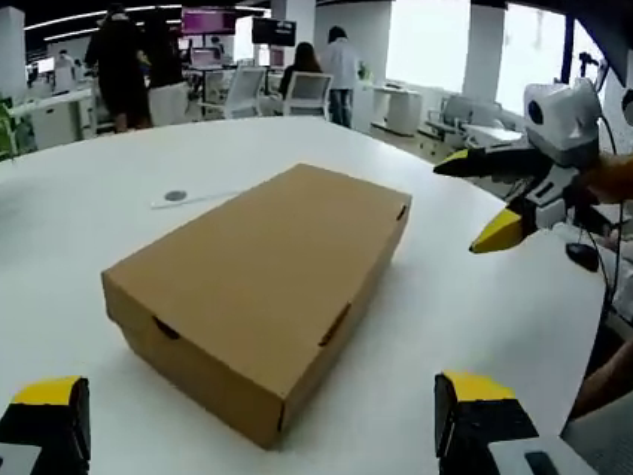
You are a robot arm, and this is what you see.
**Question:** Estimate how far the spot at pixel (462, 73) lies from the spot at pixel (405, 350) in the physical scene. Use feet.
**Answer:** 18 feet

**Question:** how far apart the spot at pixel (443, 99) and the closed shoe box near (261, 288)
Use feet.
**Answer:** 17 feet

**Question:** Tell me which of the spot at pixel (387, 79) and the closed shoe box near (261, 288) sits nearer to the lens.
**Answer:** the closed shoe box near (261, 288)

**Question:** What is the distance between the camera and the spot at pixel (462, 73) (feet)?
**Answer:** 14 feet

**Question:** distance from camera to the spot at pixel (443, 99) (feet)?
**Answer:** 15 feet

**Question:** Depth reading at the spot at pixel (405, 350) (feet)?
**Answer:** 1 foot

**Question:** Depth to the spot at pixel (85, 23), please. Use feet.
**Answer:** 13 feet

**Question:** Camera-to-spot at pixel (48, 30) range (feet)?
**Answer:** 11 feet

